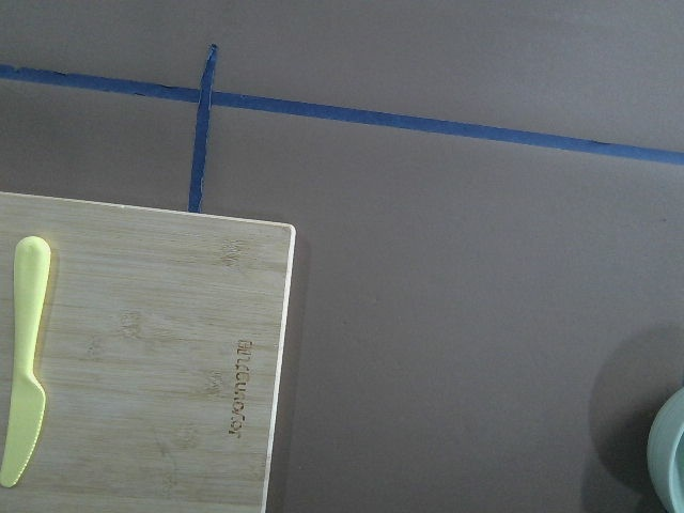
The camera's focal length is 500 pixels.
[request] Does the gap between the lens and the surface at [430, 179] exceed 23cm?
[reply] Yes.
[request] Does the gap between the lens and the surface at [384, 49] exceed 60cm?
[reply] No.
[request] Does the gap between the lens and the surface at [437, 435] exceed 20cm?
[reply] Yes.
[request] Does the gap between the lens and the surface at [477, 232] exceed 70cm?
[reply] No.
[request] Does the gap between the lens and the surface at [142, 59] exceed 50cm?
[reply] No.
[request] Does the gap between the lens and the surface at [641, 224] exceed 20cm?
[reply] Yes.
